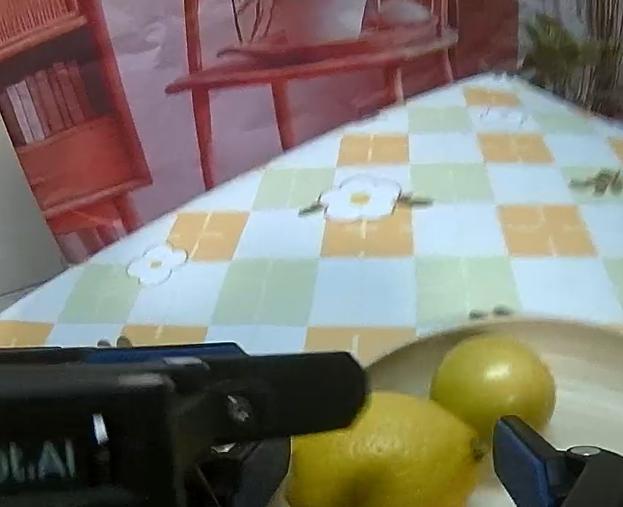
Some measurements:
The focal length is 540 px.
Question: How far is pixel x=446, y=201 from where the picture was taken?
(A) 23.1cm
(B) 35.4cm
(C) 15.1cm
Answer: (B) 35.4cm

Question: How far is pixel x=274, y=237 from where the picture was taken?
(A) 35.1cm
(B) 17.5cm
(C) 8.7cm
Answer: (A) 35.1cm

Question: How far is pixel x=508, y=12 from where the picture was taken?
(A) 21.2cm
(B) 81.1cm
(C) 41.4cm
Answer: (B) 81.1cm

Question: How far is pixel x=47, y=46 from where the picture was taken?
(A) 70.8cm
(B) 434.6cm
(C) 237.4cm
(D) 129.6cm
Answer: (A) 70.8cm

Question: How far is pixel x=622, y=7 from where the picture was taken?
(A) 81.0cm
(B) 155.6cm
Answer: (A) 81.0cm

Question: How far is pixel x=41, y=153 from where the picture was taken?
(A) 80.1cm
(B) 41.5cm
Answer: (A) 80.1cm

